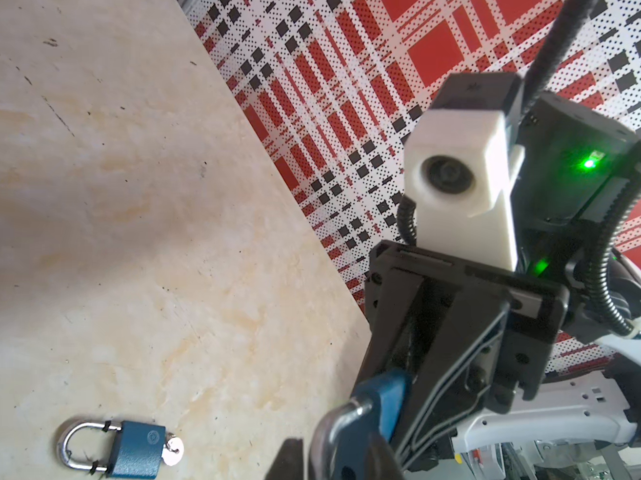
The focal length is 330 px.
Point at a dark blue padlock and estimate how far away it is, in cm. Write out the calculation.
Position in the image: (142, 446)
Opposite edges: (57, 445), (183, 452)
Size in pixels = √((183 − 57)² + (452 − 445)²) = 126 px
Physical size ≈ 9.5 cm
Distance = focal length × physical size ÷ size in pixels = 330 × 9.5 ÷ 126 = 24.9 cm
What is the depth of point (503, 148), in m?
0.118
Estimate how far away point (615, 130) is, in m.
0.182
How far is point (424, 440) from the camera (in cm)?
14.0
